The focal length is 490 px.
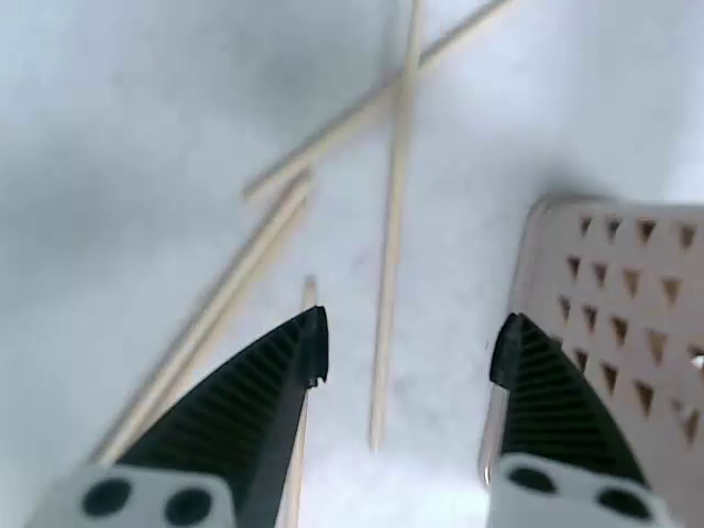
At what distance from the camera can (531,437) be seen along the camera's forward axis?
86 millimetres

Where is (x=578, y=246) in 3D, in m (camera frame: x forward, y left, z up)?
(0.186, -0.080, 0.007)

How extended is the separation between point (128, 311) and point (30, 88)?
0.286ft

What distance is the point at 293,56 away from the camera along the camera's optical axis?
7.51 inches

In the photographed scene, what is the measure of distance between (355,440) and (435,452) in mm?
37

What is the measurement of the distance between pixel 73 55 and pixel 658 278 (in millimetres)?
209

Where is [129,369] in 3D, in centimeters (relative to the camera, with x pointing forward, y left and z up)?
(19.5, 9.2, -4.1)

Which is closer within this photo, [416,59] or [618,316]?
[618,316]

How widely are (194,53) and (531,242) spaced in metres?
0.154

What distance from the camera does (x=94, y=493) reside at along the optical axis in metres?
0.073

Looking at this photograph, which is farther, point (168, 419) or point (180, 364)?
point (180, 364)

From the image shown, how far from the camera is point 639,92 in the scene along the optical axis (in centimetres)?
21.5

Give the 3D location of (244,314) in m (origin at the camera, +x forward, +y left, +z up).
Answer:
(0.199, 0.048, -0.020)

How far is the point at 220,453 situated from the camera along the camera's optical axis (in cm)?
8.5

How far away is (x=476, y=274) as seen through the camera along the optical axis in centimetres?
21.3

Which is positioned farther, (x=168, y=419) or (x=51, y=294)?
(x=51, y=294)

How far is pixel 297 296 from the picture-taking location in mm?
202

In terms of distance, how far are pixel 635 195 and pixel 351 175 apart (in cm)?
12.7

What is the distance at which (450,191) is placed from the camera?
8.15 inches

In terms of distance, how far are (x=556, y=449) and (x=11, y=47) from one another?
0.692 feet

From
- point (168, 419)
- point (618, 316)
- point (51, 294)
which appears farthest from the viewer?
point (51, 294)

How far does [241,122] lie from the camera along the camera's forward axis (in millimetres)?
190

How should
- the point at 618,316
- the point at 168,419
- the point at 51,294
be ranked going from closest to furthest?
the point at 168,419 → the point at 618,316 → the point at 51,294
